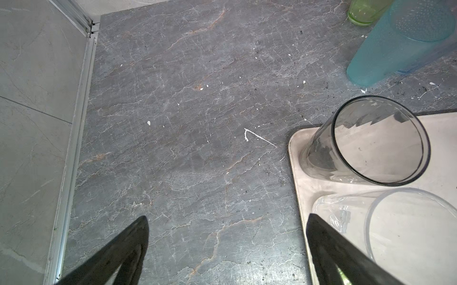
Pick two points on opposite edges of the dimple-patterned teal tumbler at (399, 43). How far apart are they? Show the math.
True span ≈ 7.8 cm
Edge pixels: (380, 19), (413, 61)
Span in the image = √((413 − 380)² + (61 − 19)²) = 53 px
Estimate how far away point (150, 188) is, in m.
0.300
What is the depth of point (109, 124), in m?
0.346
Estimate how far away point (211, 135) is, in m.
0.317
